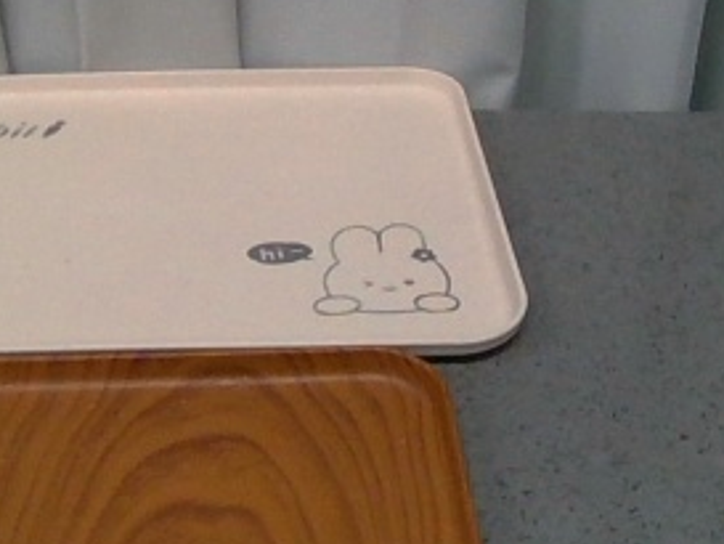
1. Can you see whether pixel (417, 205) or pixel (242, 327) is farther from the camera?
Pixel (417, 205), by depth.
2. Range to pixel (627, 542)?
401 millimeters, roughly.
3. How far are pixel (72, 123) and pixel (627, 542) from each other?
It comes to 405 millimeters.
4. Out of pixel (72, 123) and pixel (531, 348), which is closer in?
That's pixel (531, 348).
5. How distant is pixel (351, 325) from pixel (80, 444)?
Close to 134 millimeters.
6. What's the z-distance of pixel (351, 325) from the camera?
Looks like 491 millimeters.
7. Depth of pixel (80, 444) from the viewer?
It's roughly 426 millimeters from the lens.
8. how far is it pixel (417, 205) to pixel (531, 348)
Around 120 millimeters.
